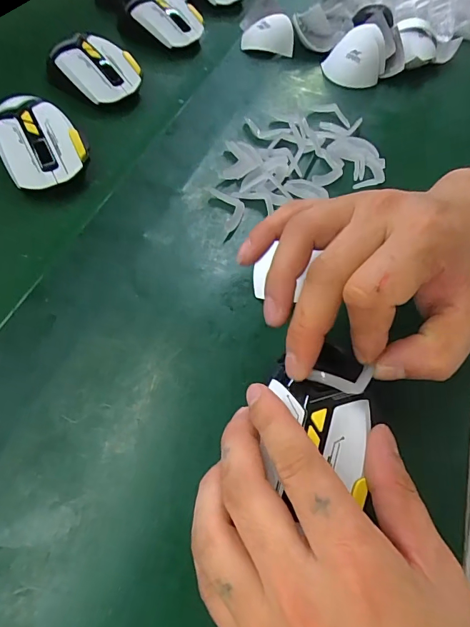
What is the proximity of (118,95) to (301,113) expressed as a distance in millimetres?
180

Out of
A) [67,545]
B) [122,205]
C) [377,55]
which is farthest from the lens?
[377,55]

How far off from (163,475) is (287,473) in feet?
0.275

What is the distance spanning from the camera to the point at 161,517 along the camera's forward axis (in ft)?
0.725

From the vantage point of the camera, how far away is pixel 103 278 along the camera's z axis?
0.298 m

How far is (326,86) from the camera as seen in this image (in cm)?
46.6

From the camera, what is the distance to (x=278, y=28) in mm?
467

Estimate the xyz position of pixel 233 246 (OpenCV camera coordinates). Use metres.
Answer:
(-0.001, -0.051, 0.321)

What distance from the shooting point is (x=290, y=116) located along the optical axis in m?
0.418

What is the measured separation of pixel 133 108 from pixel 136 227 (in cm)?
17.0

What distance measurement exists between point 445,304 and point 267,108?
0.968 feet

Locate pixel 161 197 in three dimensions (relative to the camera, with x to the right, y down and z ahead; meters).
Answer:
(-0.061, -0.095, 0.342)

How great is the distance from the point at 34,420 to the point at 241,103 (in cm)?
35.6

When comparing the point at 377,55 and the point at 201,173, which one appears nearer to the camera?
the point at 201,173

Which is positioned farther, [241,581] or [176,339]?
[176,339]

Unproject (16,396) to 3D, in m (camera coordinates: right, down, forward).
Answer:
(-0.126, 0.048, 0.240)

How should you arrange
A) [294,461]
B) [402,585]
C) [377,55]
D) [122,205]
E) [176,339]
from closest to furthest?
[402,585] < [294,461] < [176,339] < [122,205] < [377,55]

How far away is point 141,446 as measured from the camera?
0.236 m

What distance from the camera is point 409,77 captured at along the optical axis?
0.471 meters

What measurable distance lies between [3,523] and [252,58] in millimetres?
489

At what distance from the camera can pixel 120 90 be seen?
398mm

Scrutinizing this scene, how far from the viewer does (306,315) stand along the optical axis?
205mm
